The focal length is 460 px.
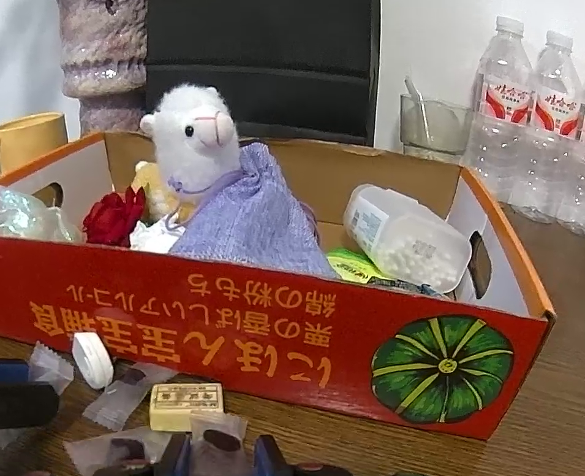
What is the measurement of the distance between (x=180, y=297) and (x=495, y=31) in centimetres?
50.2

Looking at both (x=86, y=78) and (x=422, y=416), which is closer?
(x=422, y=416)

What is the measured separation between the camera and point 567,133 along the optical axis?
0.442m

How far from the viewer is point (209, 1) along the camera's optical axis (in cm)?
45.0

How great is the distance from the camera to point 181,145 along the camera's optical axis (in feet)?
0.892

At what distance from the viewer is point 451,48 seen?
0.501 metres

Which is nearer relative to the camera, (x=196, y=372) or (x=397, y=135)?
(x=196, y=372)

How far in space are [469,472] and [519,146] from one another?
41.0 centimetres

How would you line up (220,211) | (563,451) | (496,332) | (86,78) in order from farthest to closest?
1. (86,78)
2. (220,211)
3. (563,451)
4. (496,332)

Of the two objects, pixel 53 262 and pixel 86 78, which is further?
pixel 86 78

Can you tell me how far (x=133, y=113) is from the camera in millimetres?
556

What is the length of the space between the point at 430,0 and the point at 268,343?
486mm

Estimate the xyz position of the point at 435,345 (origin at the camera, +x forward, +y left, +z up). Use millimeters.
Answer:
(169, -57, -40)

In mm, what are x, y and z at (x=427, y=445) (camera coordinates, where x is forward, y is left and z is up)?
(183, -63, -89)

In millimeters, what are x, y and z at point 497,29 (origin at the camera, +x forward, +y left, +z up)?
(451, -239, 250)

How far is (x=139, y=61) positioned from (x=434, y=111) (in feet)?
1.177

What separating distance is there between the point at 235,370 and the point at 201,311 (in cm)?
3.3

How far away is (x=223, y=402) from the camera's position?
0.646 feet

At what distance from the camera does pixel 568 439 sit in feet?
0.624

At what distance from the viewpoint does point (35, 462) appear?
0.499 feet

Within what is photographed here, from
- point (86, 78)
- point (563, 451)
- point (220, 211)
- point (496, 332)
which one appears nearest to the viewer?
point (496, 332)

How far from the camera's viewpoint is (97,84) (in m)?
0.507

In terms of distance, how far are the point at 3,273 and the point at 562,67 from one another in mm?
560
